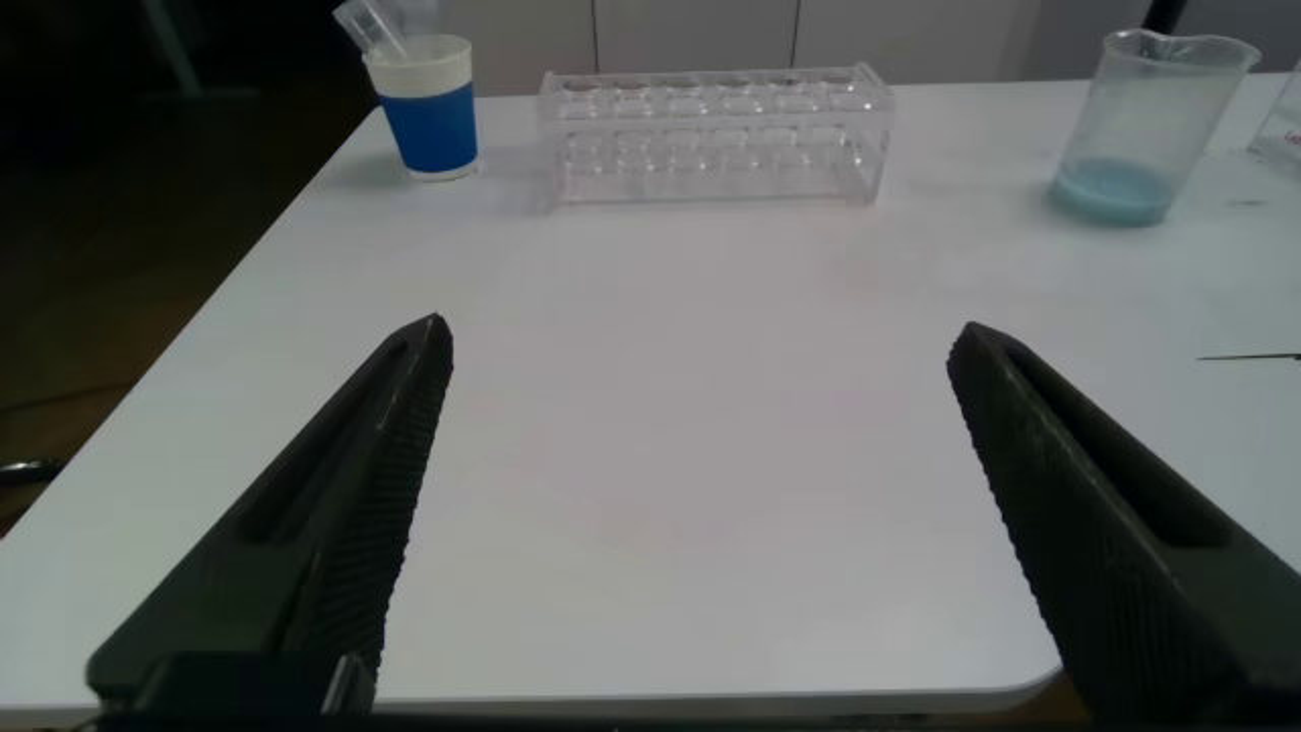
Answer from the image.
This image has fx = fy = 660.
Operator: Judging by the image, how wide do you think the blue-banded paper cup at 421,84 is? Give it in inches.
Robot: 2.5 in
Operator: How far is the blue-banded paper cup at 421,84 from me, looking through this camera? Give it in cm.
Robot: 46.4 cm
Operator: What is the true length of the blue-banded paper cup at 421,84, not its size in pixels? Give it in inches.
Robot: 4.1 in
